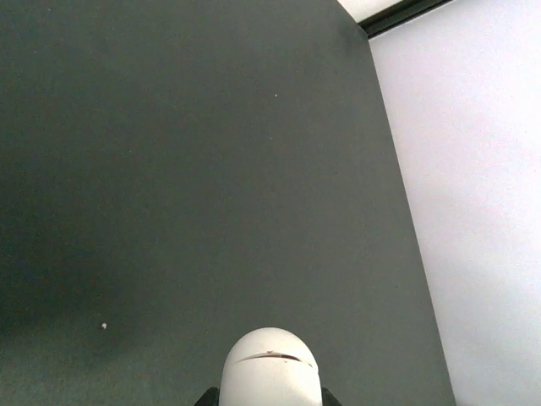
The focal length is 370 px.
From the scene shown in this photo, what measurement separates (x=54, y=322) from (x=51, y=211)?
4.0cm

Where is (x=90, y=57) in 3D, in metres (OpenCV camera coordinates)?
(-0.081, -0.065, 0.164)

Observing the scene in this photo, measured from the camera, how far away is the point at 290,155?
1.012ft

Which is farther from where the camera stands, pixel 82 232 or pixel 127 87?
pixel 127 87

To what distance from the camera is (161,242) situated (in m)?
0.17

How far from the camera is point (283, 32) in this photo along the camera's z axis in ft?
1.16

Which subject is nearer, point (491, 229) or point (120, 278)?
point (120, 278)

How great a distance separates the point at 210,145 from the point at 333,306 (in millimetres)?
179

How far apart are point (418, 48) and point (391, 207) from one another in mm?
325

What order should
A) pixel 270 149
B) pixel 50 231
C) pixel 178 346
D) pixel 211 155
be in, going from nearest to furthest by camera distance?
pixel 50 231 < pixel 178 346 < pixel 211 155 < pixel 270 149

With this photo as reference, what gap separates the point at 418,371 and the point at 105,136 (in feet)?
1.60

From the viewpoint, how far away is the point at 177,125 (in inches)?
7.95

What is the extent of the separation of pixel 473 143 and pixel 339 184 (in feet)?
1.23

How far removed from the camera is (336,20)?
20.66 inches

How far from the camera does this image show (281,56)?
33.7cm

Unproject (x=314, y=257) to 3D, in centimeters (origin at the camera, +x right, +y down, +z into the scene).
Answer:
(3.7, 4.5, 30.4)

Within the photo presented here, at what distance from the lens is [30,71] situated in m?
0.14

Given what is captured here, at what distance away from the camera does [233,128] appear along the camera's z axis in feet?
0.81

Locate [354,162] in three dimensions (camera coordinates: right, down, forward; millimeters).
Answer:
(102, -49, 450)

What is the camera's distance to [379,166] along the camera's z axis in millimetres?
543

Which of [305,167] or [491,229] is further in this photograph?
[491,229]

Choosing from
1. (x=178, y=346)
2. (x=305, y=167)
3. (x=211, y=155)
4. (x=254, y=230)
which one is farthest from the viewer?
(x=305, y=167)

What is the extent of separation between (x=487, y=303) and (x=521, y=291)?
0.06 meters
